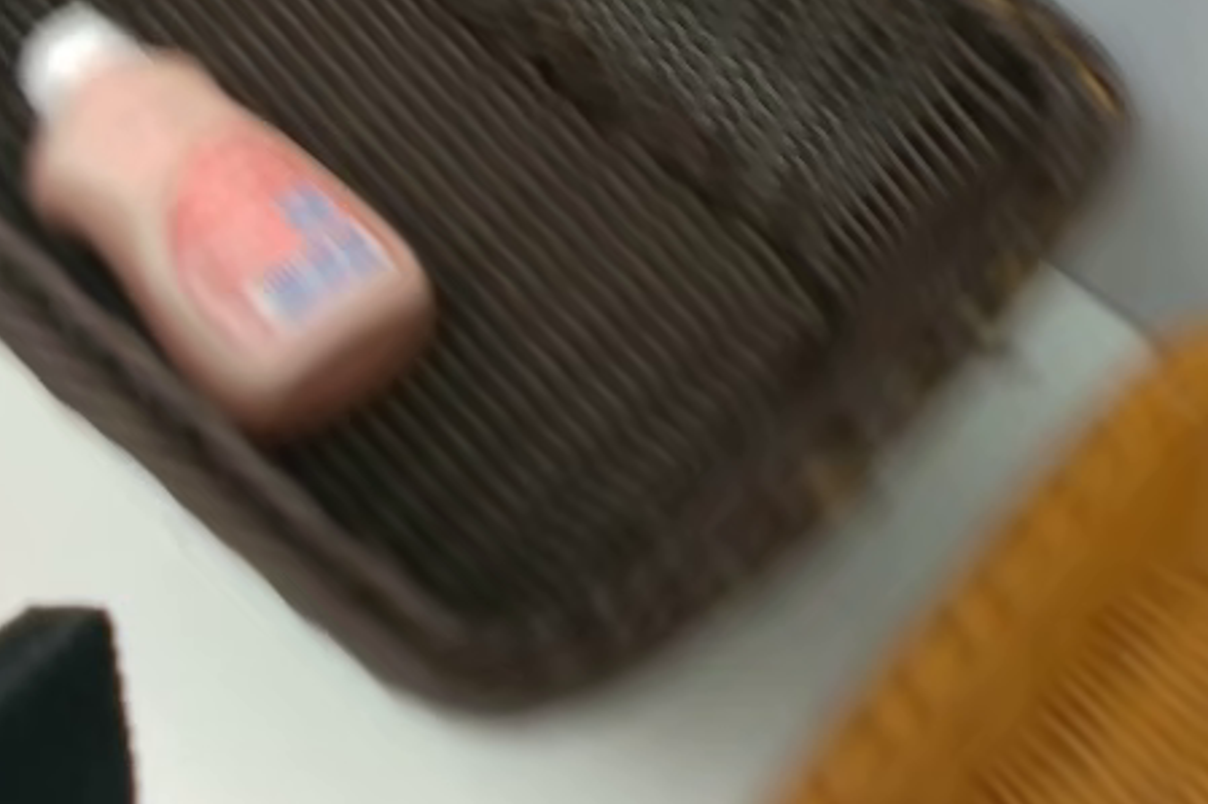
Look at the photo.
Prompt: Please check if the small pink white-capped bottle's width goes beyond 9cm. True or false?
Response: False

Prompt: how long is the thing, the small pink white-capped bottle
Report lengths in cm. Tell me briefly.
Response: Tip to tip, the small pink white-capped bottle measures about 12.5cm.

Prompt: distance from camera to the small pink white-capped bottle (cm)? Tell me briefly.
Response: The camera sees the small pink white-capped bottle at a depth of 37.3cm.

